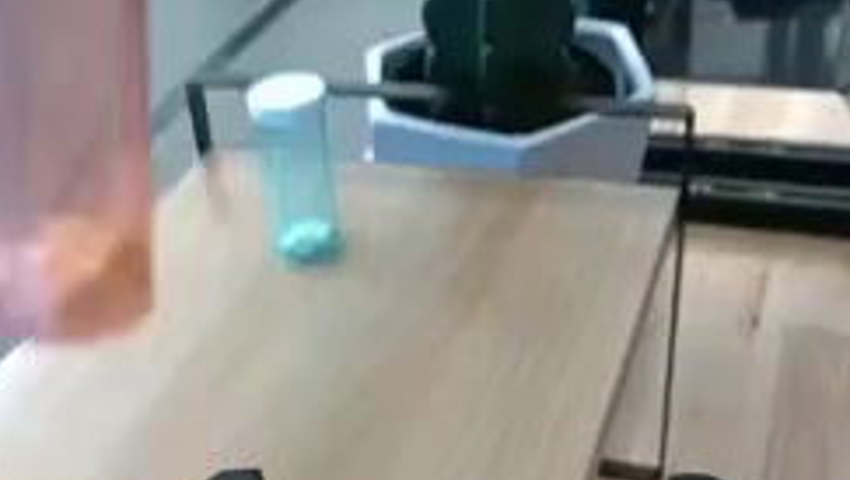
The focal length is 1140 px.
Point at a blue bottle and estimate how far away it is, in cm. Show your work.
Location: (285, 99)
Opposite edges: (284, 74), (304, 265)
Span in pixels = sqrt((304 - 284)**2 + (265 - 74)**2) = 192 px
True span ~ 6.6 cm
Distance from the camera = focal length * true span / span in pixels = 1140 * 6.6 / 192 = 39.2 cm
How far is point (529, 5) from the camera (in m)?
0.48
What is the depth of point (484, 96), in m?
0.50
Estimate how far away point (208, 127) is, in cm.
47.7
